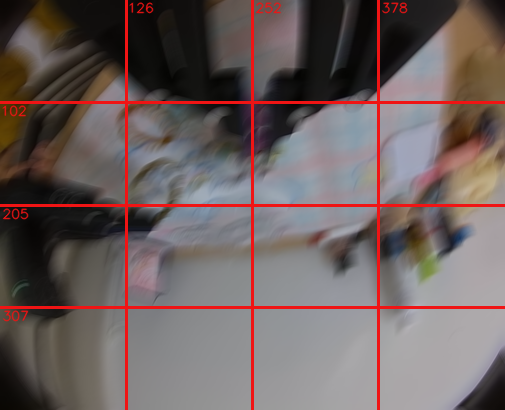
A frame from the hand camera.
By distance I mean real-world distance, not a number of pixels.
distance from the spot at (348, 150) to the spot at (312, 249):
12.3 in
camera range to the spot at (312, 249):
18.0 in
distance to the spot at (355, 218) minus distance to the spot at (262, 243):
-4.4 in
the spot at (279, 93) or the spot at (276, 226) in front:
The spot at (279, 93)
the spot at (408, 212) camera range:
9.8 in
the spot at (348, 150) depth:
8.1 in
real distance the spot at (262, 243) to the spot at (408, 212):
12.6 in
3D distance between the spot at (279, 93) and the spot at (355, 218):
12.8 in
